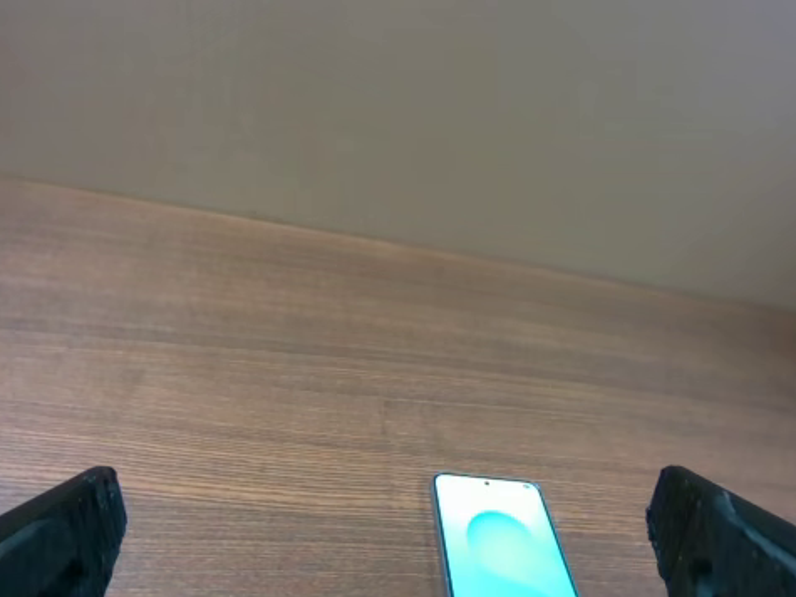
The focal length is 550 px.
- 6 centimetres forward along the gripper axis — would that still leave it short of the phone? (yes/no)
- yes
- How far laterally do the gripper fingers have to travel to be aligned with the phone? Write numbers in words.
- six centimetres right
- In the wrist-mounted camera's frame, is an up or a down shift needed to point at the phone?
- down
